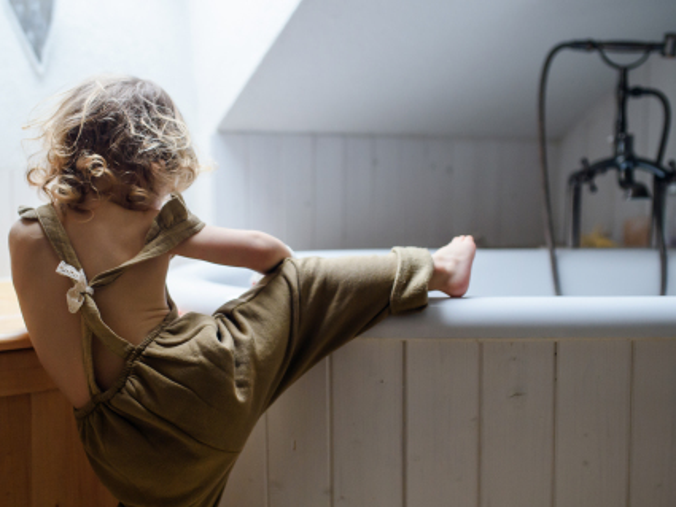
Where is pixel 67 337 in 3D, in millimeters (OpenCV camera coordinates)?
(-316, 98, 720)

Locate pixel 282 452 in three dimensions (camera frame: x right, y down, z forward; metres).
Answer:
(-0.07, 0.26, 0.83)

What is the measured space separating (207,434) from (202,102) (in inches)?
47.6

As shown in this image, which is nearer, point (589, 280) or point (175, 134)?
point (175, 134)

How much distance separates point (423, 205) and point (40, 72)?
112 cm

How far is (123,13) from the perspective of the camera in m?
1.64

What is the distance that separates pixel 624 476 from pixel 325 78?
1.12 meters

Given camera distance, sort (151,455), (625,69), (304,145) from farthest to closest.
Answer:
(304,145)
(625,69)
(151,455)

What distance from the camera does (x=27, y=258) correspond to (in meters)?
0.71

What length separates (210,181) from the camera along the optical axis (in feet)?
5.53

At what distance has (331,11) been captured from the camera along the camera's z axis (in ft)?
4.53

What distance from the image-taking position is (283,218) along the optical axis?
1780 millimetres

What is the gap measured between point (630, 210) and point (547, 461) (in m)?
1.28

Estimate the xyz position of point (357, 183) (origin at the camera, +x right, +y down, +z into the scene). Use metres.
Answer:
(0.05, -0.20, 1.88)

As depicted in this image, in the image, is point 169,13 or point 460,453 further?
point 169,13

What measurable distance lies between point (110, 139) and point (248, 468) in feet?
1.51

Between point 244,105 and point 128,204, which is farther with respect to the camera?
point 244,105

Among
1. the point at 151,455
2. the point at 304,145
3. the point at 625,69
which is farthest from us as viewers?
the point at 304,145

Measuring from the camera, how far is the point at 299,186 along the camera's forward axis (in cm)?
180

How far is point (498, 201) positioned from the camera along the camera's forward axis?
6.80ft

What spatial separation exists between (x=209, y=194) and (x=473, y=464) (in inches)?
43.5

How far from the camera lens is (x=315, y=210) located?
1.83 meters

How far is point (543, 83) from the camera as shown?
1.45m
